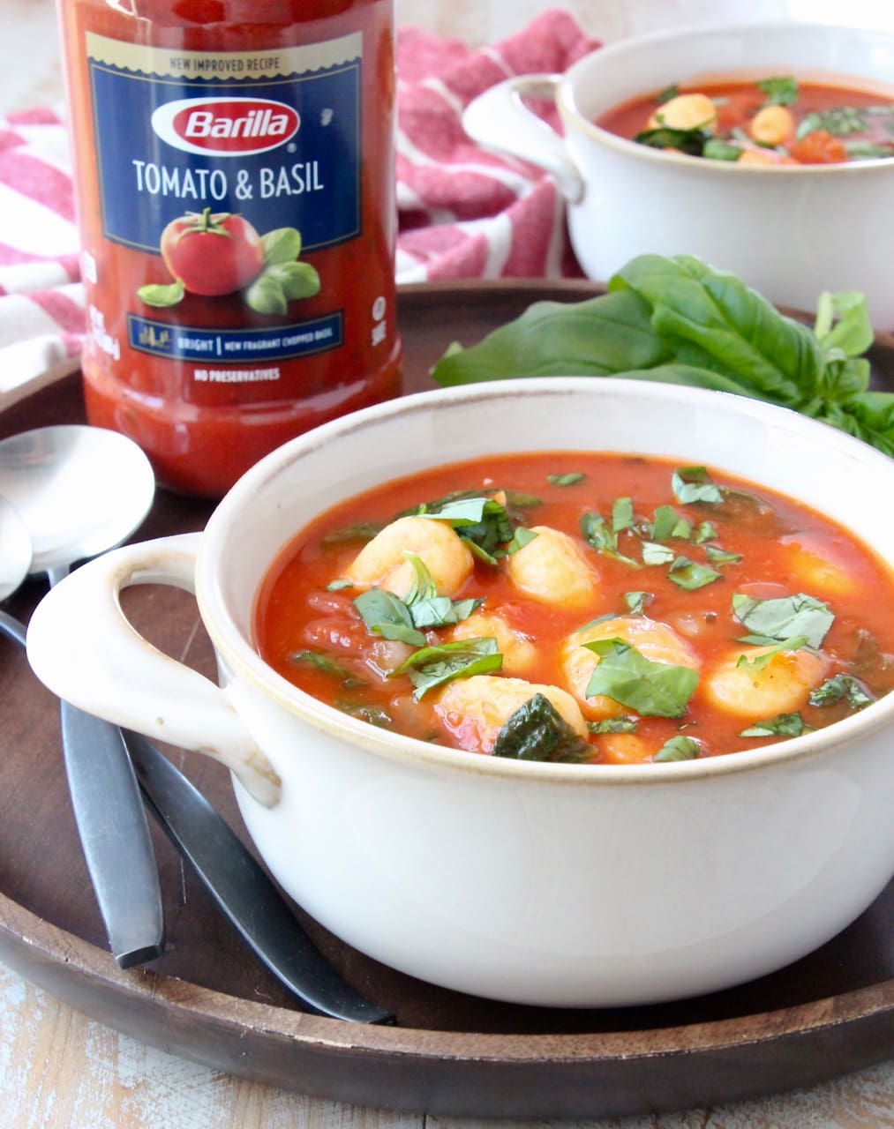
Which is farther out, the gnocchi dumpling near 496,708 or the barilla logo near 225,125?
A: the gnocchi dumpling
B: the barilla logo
B
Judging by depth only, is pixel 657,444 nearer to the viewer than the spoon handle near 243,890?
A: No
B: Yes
A
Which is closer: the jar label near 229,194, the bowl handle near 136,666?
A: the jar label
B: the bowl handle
B
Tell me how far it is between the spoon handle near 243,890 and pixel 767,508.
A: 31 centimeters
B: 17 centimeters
B
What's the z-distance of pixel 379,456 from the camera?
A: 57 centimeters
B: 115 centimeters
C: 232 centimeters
A
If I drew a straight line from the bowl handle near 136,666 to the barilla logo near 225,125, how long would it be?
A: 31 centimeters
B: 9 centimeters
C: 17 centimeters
C
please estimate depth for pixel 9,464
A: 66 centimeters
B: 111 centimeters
A
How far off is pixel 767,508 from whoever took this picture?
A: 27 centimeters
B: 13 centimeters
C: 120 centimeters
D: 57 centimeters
D
